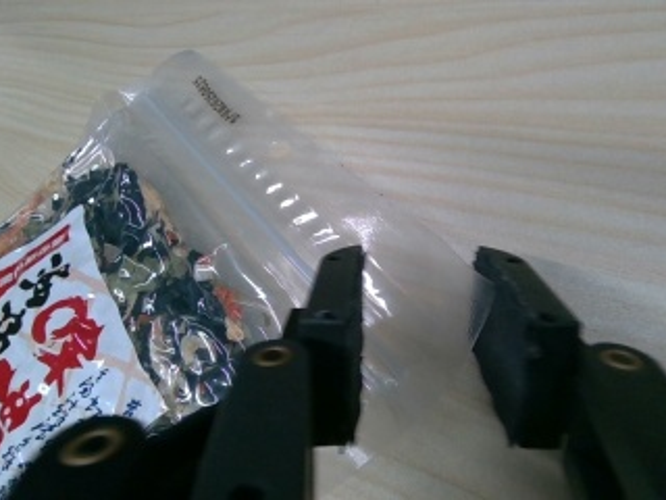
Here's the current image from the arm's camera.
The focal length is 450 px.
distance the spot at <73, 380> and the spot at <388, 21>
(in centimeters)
Approximately 15.9 centimeters
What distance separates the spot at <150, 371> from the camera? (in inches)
Approximately 5.1 inches
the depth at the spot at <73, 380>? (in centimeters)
Approximately 13.6 centimeters
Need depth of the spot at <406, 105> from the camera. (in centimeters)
Approximately 14.8 centimeters
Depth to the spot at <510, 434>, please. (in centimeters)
Approximately 7.6 centimeters
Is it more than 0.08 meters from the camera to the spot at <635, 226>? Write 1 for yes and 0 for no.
1
